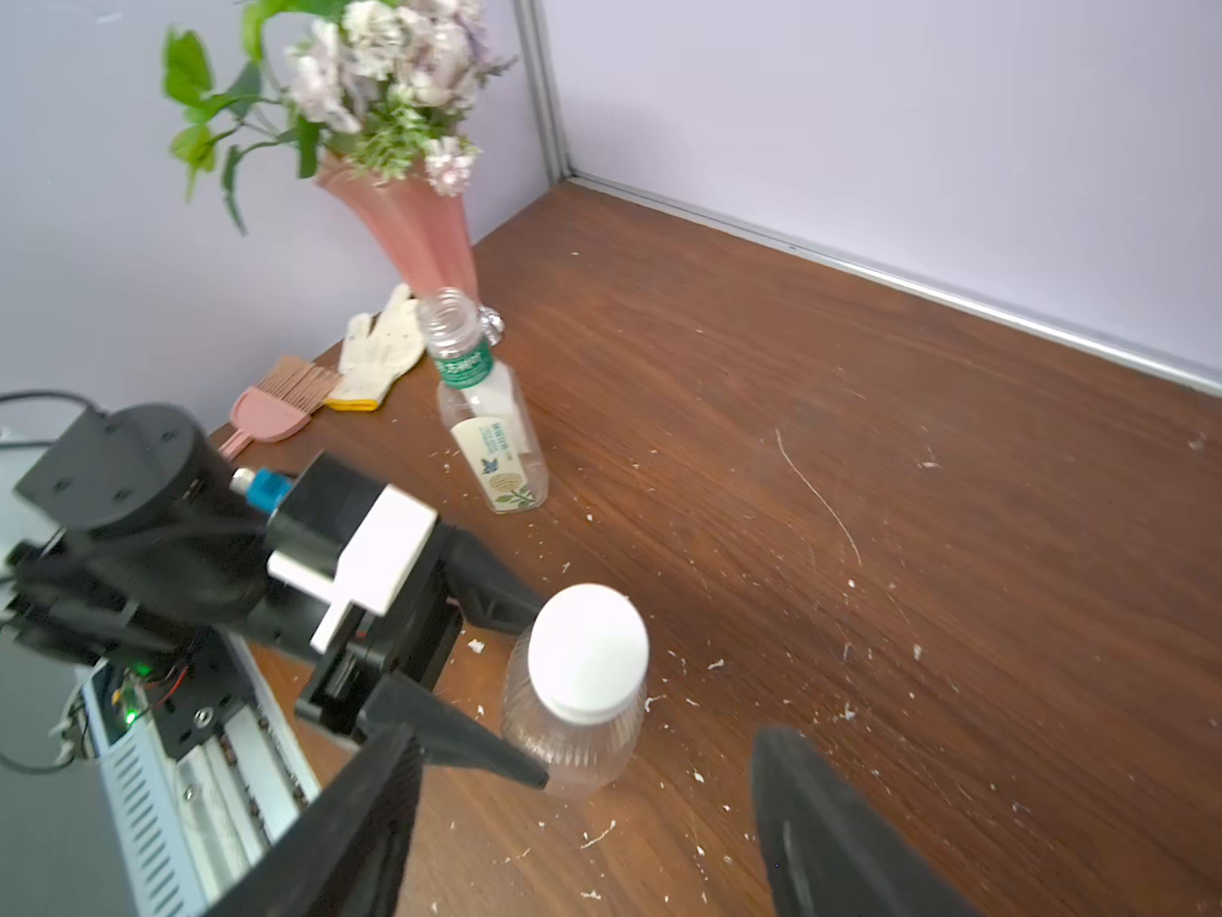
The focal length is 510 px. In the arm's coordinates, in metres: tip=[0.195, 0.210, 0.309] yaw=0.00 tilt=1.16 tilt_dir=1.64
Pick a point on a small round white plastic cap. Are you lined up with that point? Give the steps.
Small round white plastic cap: at (590, 638)
Where the gripper would land if lowered straight down: (637, 871)
Offset right in the image ≈ 0.000 m
Offset up in the image ≈ 0.040 m
Image right, in the arm's axes = (cos(yaw), sin(yaw)) = (cos(0.00), sin(0.00)) = (1.000, 0.000)
Image up, in the arm's axes = (-sin(yaw), cos(yaw)) = (0.000, 1.000)
Move = offset right * image right + offset up * image up = 0.000 * (1.000, 0.000) + 0.040 * (0.000, 1.000) = (0.000, 0.040) m
Goal = tip + move = (0.195, 0.210) + (0.000, 0.040) = (0.195, 0.250) m
Length of the move = sqrt(0.000^2 + 0.040^2) = 0.040 m
Lined up (within 0.02 m)? 0.040 >= 0.02, so no
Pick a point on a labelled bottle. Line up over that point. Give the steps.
Labelled bottle: at (478, 393)
Where the gripper would land if lowered straight down: (637, 871)
Offset right in the image ≈ -0.090 m
Offset up in the image ≈ 0.259 m
Image right, in the arm's axes = (cos(yaw), sin(yaw)) = (cos(0.00), sin(0.00)) = (1.000, 0.000)
Image up, in the arm's axes = (-sin(yaw), cos(yaw)) = (0.000, 1.000)
Move = offset right * image right + offset up * image up = -0.090 * (1.000, 0.000) + 0.259 * (0.000, 1.000) = (-0.090, 0.259) m
Goal = tip + move = (0.195, 0.210) + (-0.090, 0.259) = (0.105, 0.469) m
Length of the move = sqrt((-0.090)^2 + 0.259^2) = 0.274 m
Lined up before the move (within 0.02 m)? 0.274 >= 0.02, so no
